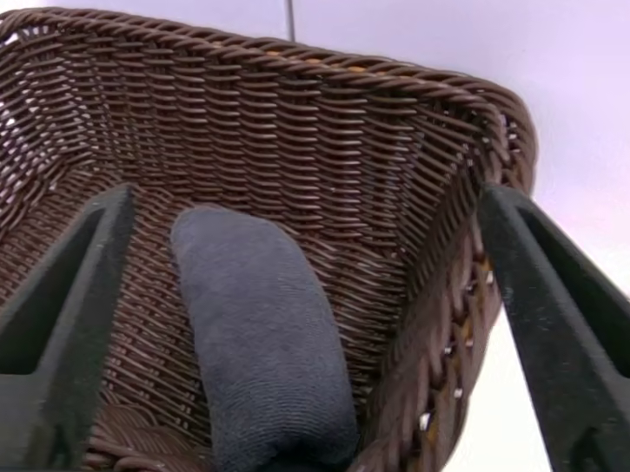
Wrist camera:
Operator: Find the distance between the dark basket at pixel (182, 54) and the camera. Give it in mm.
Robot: Roughly 279 mm
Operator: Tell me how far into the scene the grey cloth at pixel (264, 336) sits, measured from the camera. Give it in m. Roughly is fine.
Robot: Roughly 0.21 m
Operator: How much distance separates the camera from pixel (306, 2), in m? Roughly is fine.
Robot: Roughly 0.25 m
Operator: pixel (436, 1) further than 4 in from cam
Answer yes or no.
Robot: Yes
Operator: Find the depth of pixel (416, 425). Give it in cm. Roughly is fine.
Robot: Roughly 15 cm
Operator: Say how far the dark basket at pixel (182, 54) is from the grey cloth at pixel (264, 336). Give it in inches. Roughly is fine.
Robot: Roughly 6 in
